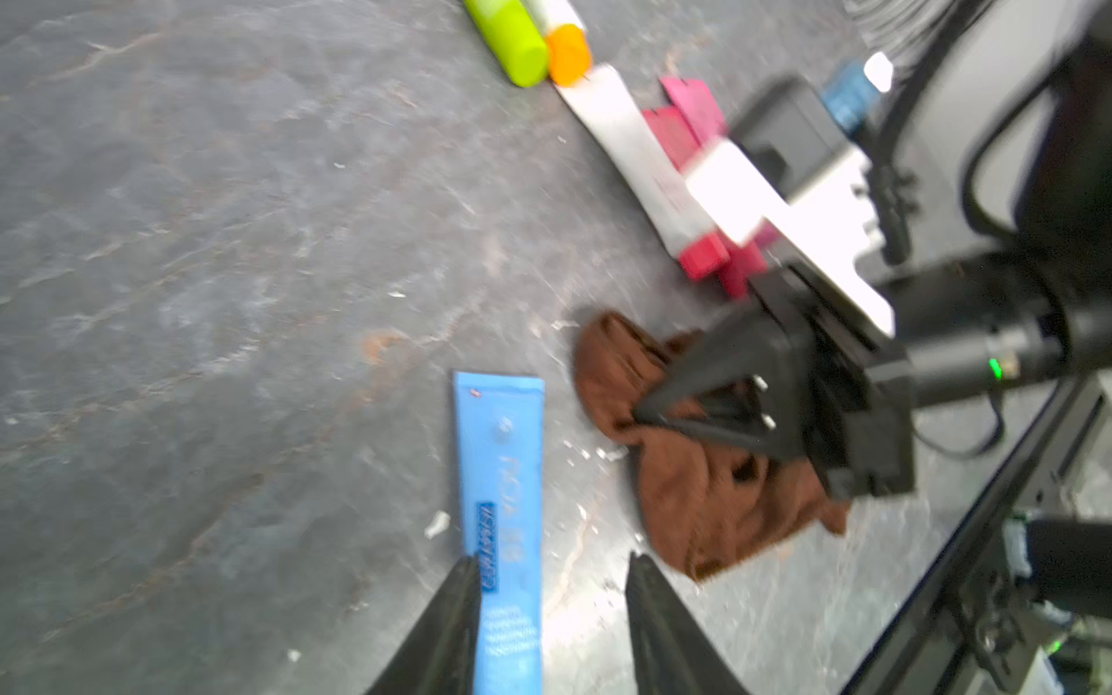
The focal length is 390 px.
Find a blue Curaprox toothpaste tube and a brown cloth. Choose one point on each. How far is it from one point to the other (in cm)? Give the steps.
Blue Curaprox toothpaste tube: at (500, 403), depth ≈ 19.0 cm
Brown cloth: at (724, 500), depth ≈ 20.1 cm
Difference in the image plane ≈ 12.4 cm
Depth difference = 20.1 − 19.0 = 1.1 cm
Distance = √(difference in the image plane² + depth difference²) = √(12.4² + 1.1²) = 12.4 cm
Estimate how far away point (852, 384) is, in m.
0.152
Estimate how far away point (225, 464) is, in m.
0.155
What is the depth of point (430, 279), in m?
0.205
